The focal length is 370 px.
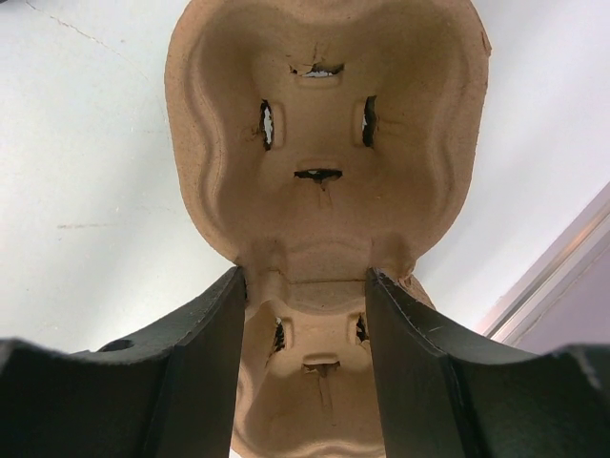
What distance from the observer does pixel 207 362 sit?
84 millimetres

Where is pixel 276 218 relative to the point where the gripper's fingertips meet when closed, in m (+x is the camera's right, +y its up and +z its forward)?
(-0.012, 0.022, 0.000)

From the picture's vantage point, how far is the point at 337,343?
198 millimetres

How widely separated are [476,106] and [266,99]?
0.082 meters

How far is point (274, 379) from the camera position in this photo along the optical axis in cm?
19.3

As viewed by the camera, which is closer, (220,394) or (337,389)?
(220,394)

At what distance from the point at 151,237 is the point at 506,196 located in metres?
0.207

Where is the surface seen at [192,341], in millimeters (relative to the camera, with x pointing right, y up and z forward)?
(-24, -22, 76)

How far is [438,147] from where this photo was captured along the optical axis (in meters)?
0.130

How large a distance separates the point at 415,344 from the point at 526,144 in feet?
0.595

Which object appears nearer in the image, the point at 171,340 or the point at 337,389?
the point at 171,340

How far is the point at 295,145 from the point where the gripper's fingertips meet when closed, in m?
0.058

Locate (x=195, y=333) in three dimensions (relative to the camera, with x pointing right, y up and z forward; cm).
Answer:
(-2.5, -2.2, 8.2)

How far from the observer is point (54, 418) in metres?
0.040

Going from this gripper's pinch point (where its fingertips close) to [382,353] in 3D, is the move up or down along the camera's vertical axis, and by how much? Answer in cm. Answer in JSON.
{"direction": "down", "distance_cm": 1.8}

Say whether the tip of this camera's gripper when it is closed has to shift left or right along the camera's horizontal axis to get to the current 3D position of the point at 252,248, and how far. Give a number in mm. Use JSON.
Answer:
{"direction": "left", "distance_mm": 20}

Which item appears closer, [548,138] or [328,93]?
[328,93]

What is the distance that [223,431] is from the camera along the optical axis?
0.325ft

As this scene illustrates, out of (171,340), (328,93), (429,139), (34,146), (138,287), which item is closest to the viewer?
(171,340)

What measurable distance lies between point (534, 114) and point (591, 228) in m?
0.089

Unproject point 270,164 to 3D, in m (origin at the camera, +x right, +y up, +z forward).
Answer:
(-0.017, 0.030, 0.165)

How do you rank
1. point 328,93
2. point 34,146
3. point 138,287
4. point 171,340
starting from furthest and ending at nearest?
point 138,287 > point 34,146 > point 328,93 > point 171,340

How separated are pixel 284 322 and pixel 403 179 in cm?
9.1

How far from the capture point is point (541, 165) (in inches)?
8.39

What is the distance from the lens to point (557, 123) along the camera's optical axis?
20.6 centimetres

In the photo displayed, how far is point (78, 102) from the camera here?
0.183 metres

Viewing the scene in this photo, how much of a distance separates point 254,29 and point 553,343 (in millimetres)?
293
